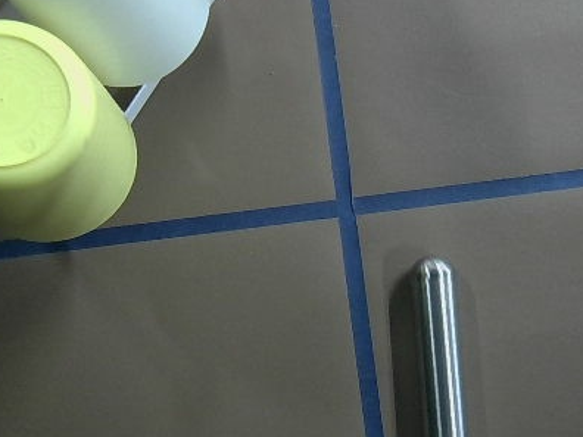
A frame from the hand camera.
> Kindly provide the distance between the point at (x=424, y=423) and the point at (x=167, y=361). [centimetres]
approximately 14 centimetres
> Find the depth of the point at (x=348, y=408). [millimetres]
approximately 370 millimetres
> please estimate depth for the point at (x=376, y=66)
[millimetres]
approximately 379 millimetres
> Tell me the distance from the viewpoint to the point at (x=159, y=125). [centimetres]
approximately 38 centimetres
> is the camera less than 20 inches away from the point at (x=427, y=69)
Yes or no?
yes
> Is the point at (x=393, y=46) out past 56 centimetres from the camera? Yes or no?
no
